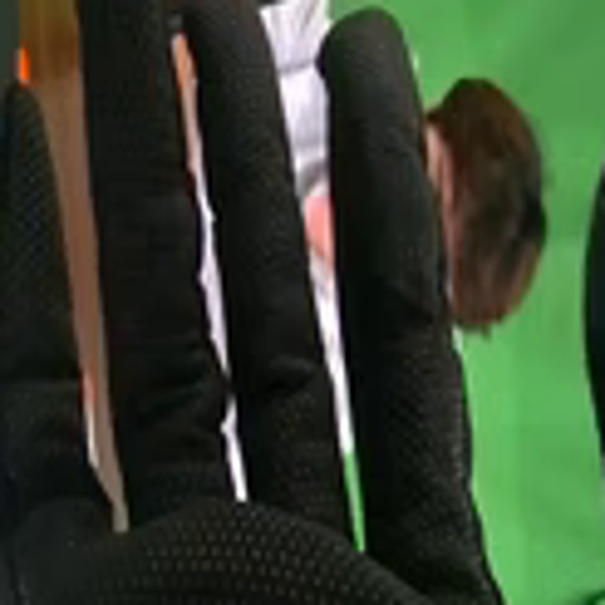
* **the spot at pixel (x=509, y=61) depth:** 124.1 cm.
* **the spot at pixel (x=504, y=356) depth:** 132.6 cm.
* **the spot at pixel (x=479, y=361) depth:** 133.2 cm.
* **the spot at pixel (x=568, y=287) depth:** 132.2 cm.
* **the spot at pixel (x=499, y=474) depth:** 131.1 cm.
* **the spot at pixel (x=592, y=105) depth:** 128.4 cm.
